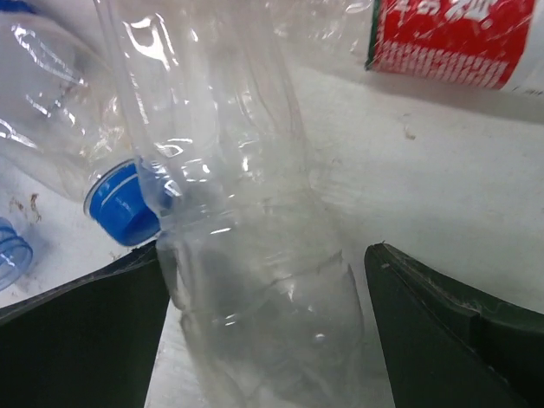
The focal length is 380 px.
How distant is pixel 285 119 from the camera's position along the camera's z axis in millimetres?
166

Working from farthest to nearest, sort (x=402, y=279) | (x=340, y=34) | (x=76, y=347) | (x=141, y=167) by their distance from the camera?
(x=340, y=34)
(x=141, y=167)
(x=402, y=279)
(x=76, y=347)

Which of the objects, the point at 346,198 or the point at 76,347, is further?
the point at 346,198

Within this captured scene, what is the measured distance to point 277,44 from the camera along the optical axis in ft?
0.565

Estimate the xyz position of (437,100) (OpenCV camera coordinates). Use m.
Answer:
(0.069, -0.043, 0.155)

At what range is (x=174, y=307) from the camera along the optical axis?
17.0cm

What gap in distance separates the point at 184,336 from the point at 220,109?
10.0 centimetres

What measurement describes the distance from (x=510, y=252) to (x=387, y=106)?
76 mm

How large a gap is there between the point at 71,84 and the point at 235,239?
3.76 inches

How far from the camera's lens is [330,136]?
16.3 cm

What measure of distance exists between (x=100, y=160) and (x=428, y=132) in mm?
138

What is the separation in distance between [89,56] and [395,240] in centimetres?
15.5

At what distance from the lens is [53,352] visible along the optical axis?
7.0 centimetres

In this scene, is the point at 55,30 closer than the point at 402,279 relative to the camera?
No

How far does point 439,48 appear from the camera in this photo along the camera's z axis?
119mm

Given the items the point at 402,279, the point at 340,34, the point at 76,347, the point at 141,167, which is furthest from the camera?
the point at 340,34

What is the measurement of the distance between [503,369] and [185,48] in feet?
0.546

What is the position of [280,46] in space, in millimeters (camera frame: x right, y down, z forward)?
(4, -72, 172)

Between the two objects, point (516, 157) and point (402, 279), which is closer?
point (402, 279)

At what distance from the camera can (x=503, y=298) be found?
0.467 feet

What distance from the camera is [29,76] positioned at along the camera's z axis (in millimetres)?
152

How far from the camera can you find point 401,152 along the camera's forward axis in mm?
156

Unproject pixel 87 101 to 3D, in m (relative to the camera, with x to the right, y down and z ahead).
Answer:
(-0.079, -0.044, 0.161)
